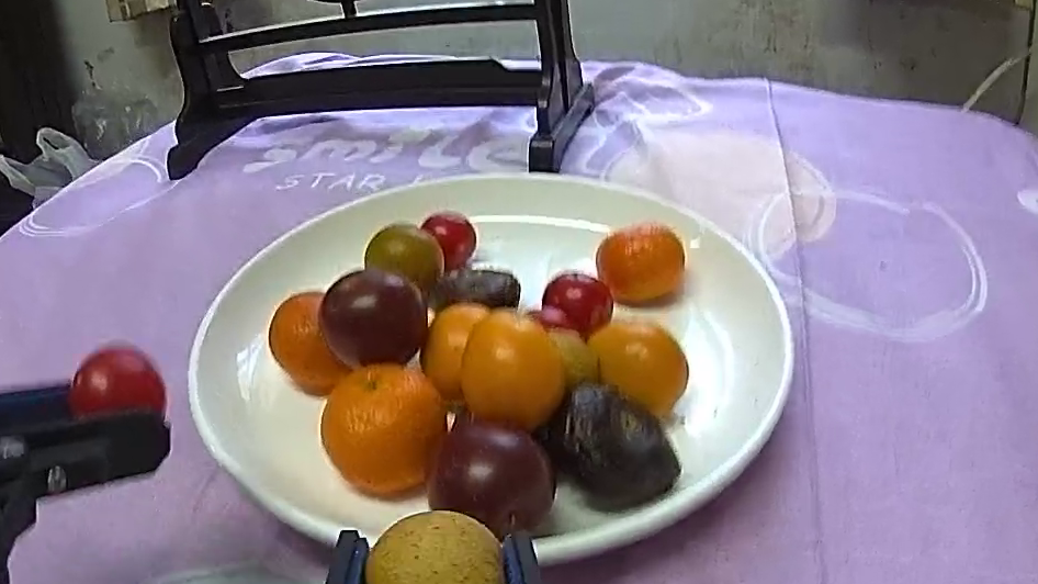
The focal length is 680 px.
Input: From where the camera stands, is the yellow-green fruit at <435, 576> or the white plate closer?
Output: The yellow-green fruit
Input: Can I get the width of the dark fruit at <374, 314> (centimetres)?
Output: 4.0 cm
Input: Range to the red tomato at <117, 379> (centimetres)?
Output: 16.2 cm
